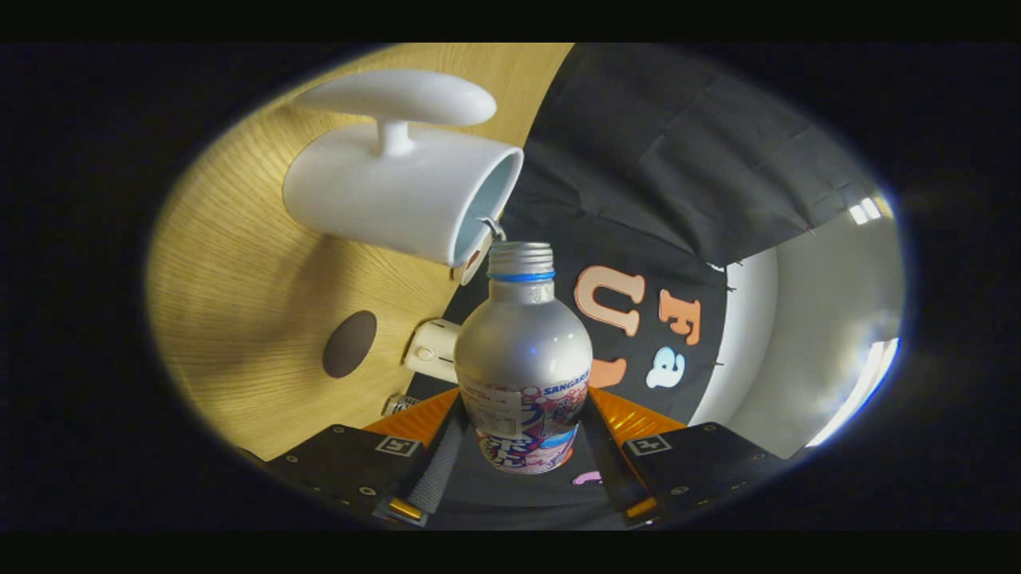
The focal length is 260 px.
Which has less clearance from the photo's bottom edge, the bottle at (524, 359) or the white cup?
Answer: the bottle
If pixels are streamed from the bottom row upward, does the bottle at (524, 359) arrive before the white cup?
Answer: yes
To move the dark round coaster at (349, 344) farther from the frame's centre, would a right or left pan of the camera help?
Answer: right
